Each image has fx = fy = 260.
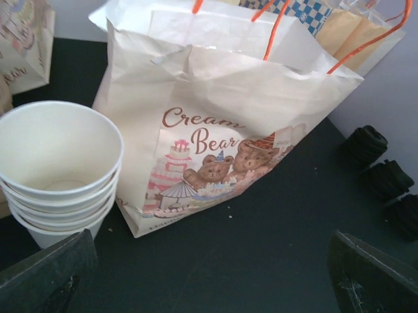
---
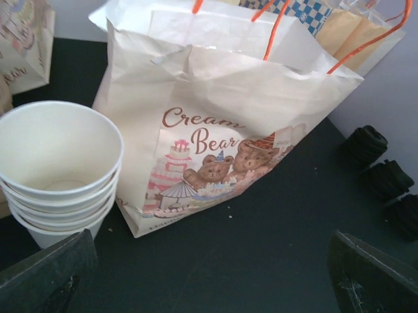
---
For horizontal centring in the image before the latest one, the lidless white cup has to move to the right.
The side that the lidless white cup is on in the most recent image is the left.
